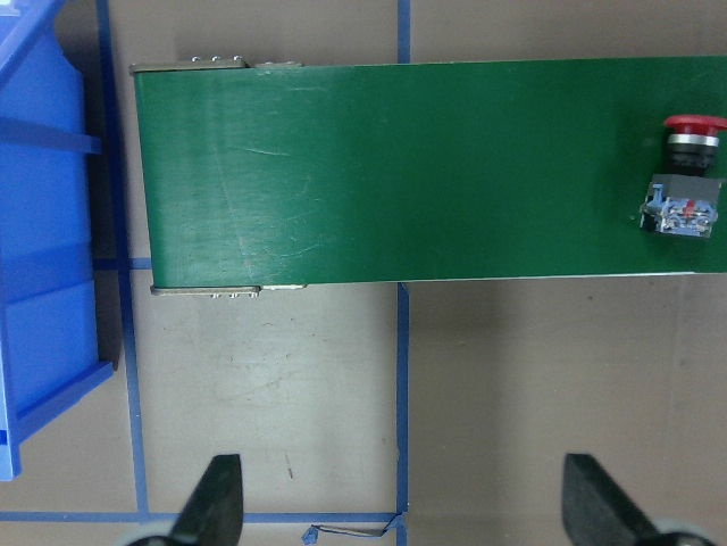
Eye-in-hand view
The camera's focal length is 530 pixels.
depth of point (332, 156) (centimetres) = 35.9
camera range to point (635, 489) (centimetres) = 47.0
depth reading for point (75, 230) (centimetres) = 40.6
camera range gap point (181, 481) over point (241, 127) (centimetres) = 11.6
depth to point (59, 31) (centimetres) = 41.0
